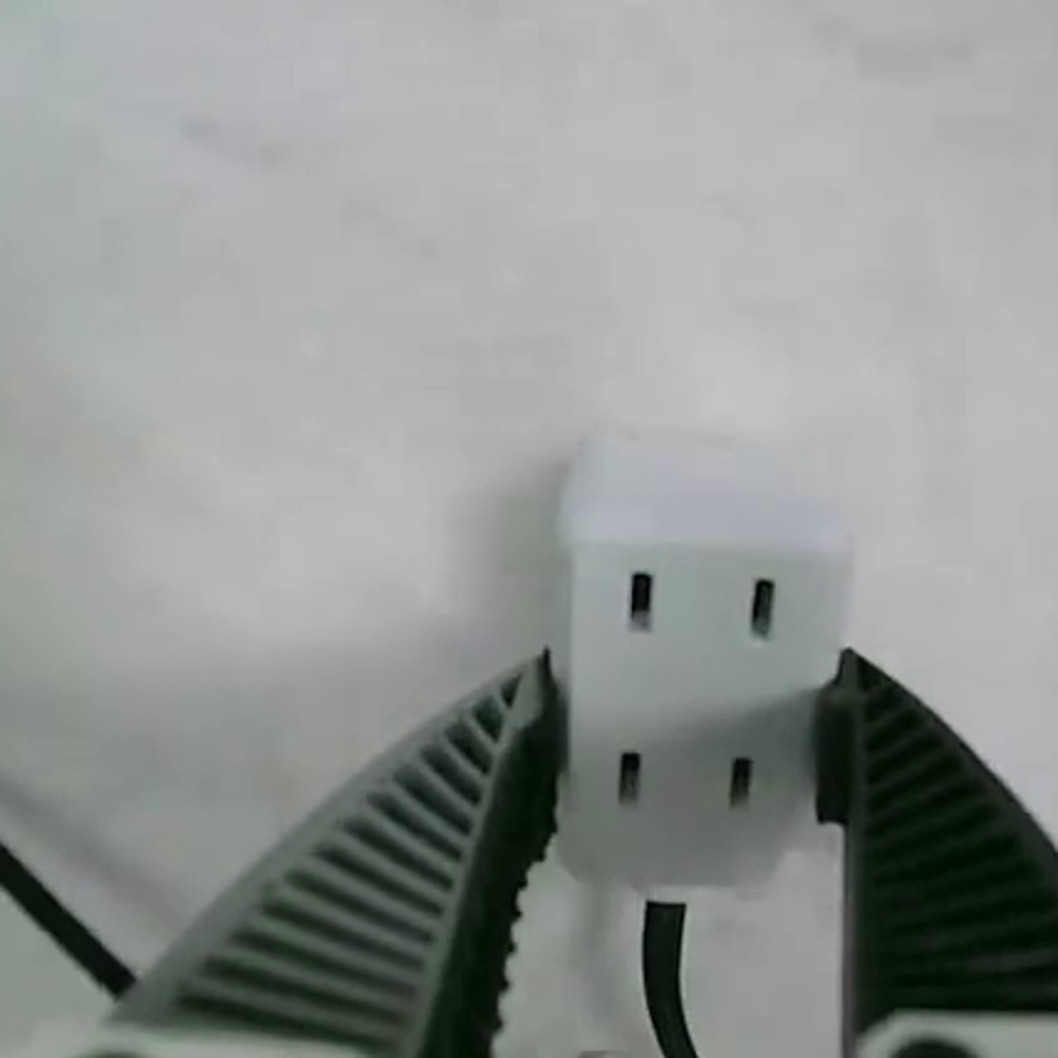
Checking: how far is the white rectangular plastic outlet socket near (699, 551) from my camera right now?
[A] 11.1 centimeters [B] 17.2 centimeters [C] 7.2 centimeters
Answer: A
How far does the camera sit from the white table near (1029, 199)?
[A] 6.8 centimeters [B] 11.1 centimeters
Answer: B
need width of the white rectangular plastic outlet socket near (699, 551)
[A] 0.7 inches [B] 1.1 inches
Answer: B
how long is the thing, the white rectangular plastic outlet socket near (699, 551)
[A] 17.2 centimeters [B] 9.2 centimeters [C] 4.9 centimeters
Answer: C
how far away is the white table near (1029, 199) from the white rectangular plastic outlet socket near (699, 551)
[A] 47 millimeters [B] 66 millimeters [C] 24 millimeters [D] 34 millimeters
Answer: A
